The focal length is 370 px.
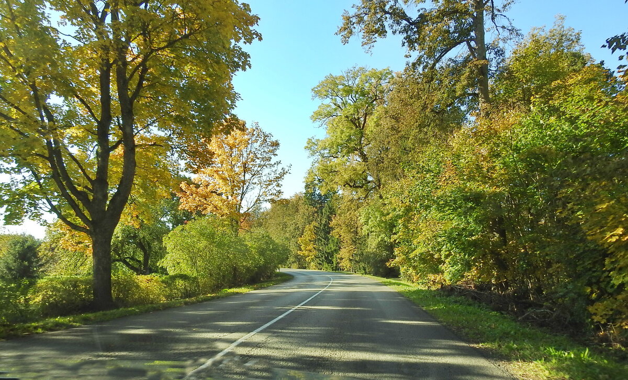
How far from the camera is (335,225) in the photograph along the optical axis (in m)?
44.2

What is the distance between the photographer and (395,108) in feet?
68.4

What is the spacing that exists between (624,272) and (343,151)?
2831 centimetres

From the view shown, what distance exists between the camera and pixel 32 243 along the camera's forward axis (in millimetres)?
38188

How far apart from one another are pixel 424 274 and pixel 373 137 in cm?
1313

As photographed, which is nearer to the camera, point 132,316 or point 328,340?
point 328,340

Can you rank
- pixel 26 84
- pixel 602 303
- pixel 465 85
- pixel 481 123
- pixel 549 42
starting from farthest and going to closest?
pixel 549 42 > pixel 465 85 > pixel 481 123 > pixel 26 84 > pixel 602 303

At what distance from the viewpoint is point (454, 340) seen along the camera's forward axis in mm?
7059

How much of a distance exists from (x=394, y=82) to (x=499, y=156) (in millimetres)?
11499

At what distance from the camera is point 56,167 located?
10.4m

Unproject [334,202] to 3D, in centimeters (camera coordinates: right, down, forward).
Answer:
(193, 123, 3503)

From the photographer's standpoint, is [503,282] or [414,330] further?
[503,282]

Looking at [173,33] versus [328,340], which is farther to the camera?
[173,33]

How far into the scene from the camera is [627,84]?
544cm

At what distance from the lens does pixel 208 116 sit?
1147 cm

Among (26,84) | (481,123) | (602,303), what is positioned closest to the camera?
(602,303)

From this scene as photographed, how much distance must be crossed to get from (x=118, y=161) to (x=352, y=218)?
71.4 ft

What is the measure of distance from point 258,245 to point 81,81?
19288 millimetres

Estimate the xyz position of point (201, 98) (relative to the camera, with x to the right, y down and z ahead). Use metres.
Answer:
(-3.47, -2.82, 11.24)

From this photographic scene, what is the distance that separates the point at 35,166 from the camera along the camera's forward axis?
10.9 meters

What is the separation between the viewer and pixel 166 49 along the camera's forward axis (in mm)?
11266

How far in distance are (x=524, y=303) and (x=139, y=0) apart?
14259mm

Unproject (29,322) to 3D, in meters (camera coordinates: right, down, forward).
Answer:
(-6.45, 3.01, 8.30)
